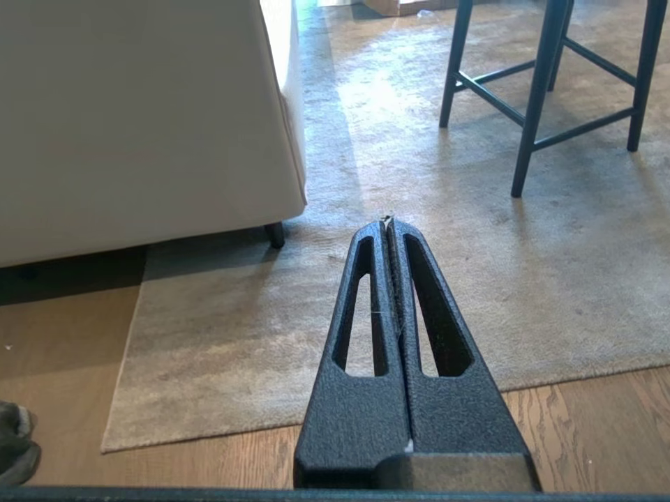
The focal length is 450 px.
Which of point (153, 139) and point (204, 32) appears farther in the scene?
point (153, 139)

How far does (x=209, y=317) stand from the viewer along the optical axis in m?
1.008

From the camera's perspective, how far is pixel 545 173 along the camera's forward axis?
3.855ft

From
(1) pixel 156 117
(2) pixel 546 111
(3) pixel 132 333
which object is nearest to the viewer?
(1) pixel 156 117

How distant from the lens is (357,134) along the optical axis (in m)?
1.398

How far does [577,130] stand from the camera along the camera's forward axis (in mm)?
1074

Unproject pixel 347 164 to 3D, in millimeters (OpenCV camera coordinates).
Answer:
(39, -249, 1306)

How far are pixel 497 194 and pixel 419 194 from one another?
20.0cm

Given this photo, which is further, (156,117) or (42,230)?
(42,230)

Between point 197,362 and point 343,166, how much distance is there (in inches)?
26.51

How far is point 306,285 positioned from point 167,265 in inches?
14.41

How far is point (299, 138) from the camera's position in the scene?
3.288 feet

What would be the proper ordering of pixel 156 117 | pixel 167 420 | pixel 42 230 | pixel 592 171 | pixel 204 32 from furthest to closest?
pixel 592 171
pixel 42 230
pixel 167 420
pixel 156 117
pixel 204 32

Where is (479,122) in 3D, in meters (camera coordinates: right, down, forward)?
(0.447, -0.396, 1.366)

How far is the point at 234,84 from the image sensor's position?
0.742m

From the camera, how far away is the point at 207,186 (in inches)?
35.03

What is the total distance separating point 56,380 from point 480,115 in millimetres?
1326

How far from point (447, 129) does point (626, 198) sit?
1.735 ft

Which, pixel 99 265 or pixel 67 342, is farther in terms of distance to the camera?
pixel 99 265

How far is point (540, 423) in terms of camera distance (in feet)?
2.508

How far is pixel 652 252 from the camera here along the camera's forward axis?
37.96 inches

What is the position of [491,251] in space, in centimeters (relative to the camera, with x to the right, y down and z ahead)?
(36.3, 0.2, 102.4)

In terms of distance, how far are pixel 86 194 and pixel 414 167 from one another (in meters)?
0.808
